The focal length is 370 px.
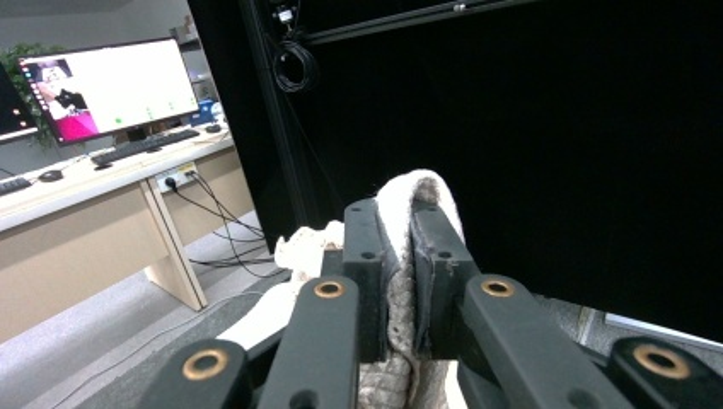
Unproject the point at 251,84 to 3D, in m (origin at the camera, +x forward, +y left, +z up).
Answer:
(1.385, 0.411, 0.456)

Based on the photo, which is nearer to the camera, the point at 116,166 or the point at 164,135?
the point at 116,166

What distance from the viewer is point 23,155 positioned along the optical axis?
338.7 cm

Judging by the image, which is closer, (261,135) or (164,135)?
(261,135)

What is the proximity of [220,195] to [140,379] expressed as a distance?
0.803m

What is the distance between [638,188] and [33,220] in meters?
1.817

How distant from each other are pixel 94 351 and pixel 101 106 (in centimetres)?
108.4

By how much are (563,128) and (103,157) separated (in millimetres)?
1707

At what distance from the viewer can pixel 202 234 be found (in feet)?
5.556

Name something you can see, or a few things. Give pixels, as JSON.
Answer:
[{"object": "pale knitted cloth", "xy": [410, 191]}]

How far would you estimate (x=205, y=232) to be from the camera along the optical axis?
170.0 cm

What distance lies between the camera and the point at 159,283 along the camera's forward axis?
1.977 meters

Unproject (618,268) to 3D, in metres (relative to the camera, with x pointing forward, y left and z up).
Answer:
(1.050, -0.735, -0.180)

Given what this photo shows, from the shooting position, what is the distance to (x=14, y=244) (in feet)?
3.917

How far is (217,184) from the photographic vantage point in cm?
168.6

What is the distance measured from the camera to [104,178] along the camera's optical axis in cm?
134.6

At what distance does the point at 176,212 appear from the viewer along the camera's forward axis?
1.585 m

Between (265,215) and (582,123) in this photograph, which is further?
(265,215)
